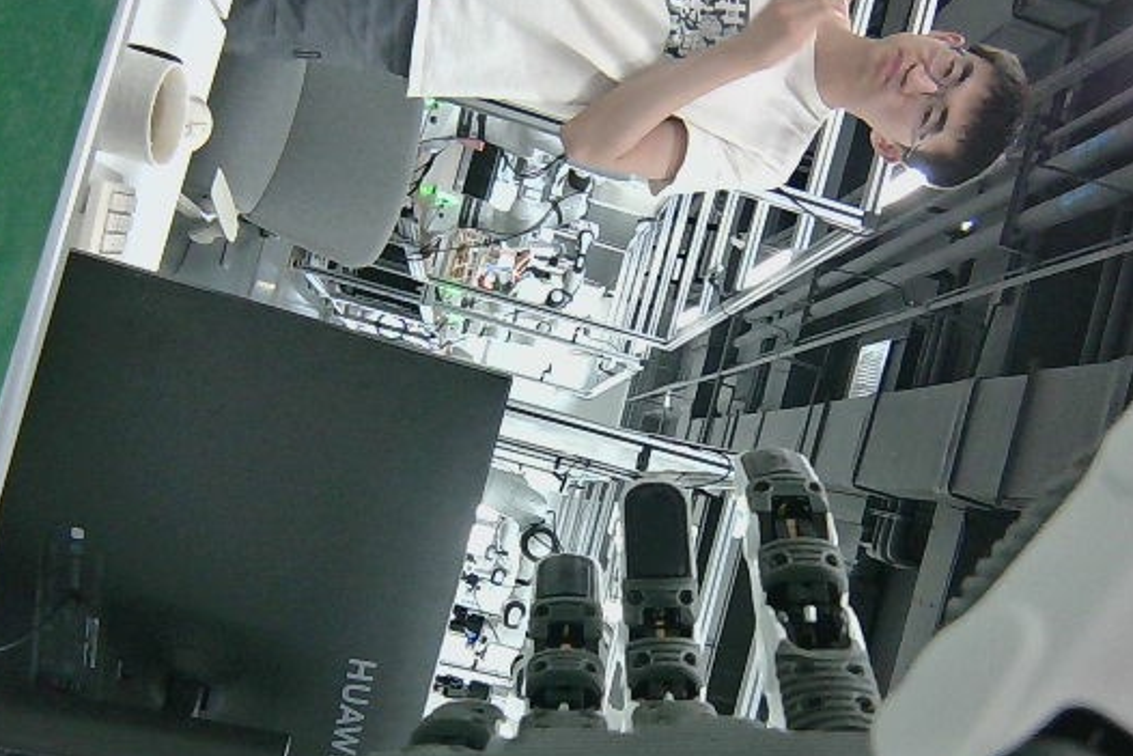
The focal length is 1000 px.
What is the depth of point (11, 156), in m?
0.228
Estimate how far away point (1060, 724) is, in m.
0.087
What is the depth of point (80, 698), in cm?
61.7
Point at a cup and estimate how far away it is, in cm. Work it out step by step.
Pixel: (147, 98)
Opposite edges: (135, 157), (161, 55)
Apparent size = sqrt((161 - 135)**2 + (157 - 55)**2) = 105 px
Real size ~ 8.2 cm
Depth = focal length * real size / apparent size = 1000 * 8.2 / 105 = 78.1 cm
